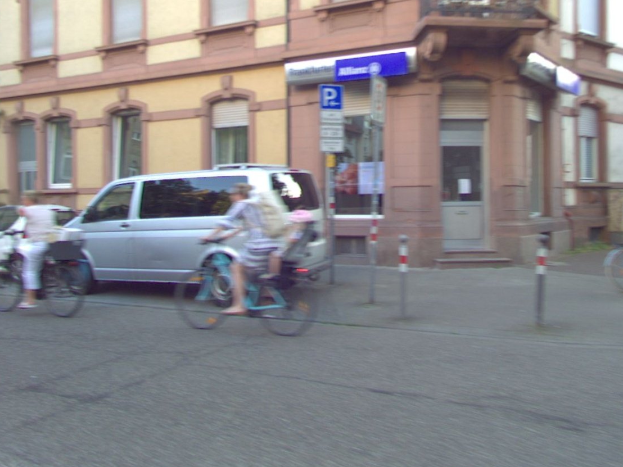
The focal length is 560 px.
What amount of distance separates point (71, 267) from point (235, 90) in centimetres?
704

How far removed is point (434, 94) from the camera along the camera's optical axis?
11.1m

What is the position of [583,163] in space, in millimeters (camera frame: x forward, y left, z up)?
(14777, -7305, 1808)

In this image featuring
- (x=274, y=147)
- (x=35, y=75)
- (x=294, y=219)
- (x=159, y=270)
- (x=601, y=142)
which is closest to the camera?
(x=294, y=219)

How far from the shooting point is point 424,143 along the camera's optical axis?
1122 centimetres

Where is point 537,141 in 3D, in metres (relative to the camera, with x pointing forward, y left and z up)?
(13.23, -5.43, 2.15)

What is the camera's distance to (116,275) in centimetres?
897

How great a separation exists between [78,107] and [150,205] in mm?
8712

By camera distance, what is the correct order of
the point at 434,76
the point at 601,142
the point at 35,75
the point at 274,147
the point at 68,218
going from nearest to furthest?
the point at 68,218
the point at 434,76
the point at 274,147
the point at 601,142
the point at 35,75

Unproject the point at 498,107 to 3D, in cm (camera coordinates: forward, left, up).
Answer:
(1126, -383, 250)

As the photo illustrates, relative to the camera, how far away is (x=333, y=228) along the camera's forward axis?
5.91 meters

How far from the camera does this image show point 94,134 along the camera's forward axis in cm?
1559

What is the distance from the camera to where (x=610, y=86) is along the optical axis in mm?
15026

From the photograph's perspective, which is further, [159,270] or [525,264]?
[525,264]

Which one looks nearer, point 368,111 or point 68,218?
point 68,218

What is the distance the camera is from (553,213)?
42.9 ft

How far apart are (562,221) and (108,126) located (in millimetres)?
12023

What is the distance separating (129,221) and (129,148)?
8.59 m

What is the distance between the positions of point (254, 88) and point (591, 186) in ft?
29.9

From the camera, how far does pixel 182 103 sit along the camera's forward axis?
1413 cm

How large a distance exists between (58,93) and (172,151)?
4.46 m

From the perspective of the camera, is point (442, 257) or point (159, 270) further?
point (442, 257)

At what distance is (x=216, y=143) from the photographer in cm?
1414
